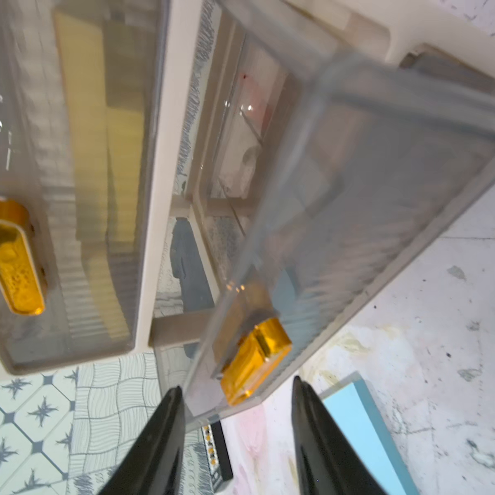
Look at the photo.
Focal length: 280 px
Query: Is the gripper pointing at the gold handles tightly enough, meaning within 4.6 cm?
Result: No
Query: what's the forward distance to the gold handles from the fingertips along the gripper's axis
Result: Approximately 3.0 cm
